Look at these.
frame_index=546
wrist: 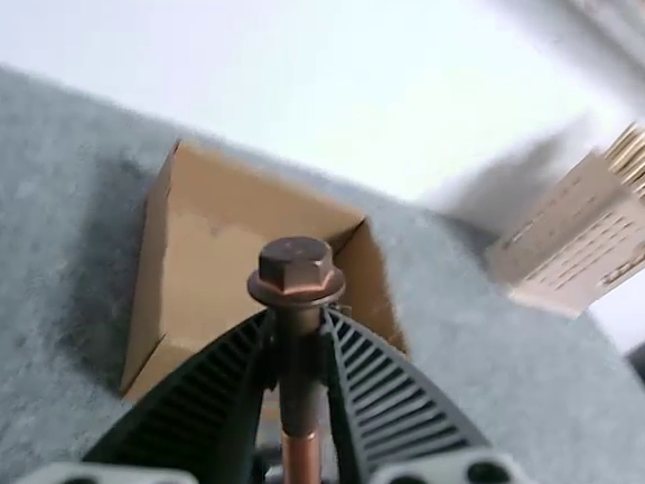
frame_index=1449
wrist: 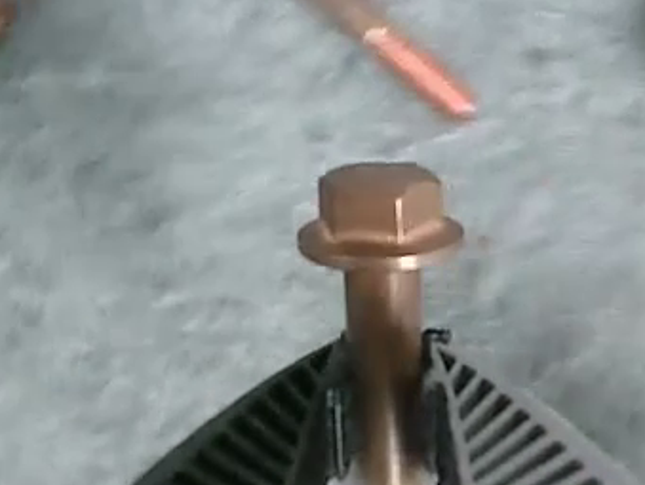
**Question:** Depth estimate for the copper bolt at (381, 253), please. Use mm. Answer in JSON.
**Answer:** {"value_mm": 111}

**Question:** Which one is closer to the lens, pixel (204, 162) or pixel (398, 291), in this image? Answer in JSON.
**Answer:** {"value": "pixel (398, 291)"}

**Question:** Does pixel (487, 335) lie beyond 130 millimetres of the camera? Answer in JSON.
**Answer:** {"value": true}

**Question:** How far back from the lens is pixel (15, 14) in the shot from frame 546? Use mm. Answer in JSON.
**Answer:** {"value_mm": 331}

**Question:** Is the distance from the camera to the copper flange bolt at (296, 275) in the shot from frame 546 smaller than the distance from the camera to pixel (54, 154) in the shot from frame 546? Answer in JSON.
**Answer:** {"value": true}

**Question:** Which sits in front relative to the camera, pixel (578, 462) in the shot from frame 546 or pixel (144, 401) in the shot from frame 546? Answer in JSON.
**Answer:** {"value": "pixel (144, 401) in the shot from frame 546"}

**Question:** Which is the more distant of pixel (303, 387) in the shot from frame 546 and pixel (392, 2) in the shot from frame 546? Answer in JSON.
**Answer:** {"value": "pixel (392, 2) in the shot from frame 546"}

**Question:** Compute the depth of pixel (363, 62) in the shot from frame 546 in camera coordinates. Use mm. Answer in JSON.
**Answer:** {"value_mm": 431}

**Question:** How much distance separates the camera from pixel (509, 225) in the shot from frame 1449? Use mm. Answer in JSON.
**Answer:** {"value_mm": 214}

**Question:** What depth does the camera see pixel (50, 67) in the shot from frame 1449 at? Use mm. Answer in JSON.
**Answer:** {"value_mm": 211}

